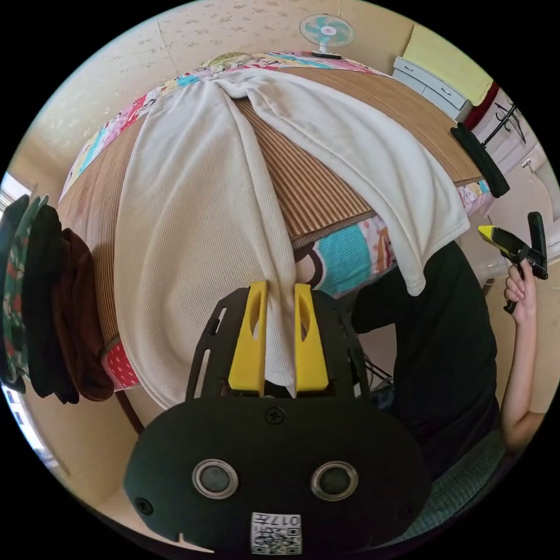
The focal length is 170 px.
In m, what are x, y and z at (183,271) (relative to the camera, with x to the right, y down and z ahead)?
(-0.140, -0.013, 0.218)

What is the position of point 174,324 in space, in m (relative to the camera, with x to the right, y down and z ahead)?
(-0.157, 0.065, 0.212)

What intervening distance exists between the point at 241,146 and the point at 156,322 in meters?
0.330

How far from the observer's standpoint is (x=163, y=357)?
19.5 cm

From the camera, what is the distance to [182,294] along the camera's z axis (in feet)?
0.699

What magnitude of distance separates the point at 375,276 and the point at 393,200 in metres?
0.132

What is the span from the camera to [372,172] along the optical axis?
8.97 inches

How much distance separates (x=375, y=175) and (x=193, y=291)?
0.344 meters

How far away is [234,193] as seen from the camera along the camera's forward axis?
0.230 meters

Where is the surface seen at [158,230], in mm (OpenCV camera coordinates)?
(-201, -83, 225)

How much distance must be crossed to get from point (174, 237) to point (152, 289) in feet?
0.280

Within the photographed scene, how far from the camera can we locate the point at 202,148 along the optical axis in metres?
0.248

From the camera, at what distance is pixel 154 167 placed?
258 millimetres

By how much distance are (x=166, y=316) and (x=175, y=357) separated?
63 millimetres

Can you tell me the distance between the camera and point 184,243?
0.730 feet

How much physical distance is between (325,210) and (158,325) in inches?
12.00

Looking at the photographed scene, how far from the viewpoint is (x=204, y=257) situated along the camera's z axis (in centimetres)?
21.8

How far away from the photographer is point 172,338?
0.690 ft
